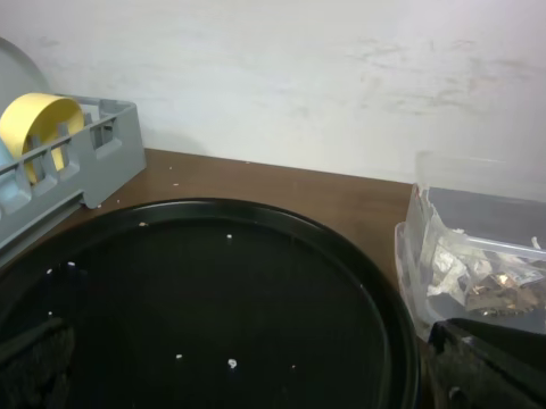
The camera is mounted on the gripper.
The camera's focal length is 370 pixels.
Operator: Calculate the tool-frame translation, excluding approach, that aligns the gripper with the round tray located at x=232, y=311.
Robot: left by 15 mm, down by 154 mm
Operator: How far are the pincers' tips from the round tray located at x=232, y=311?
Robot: 243 mm
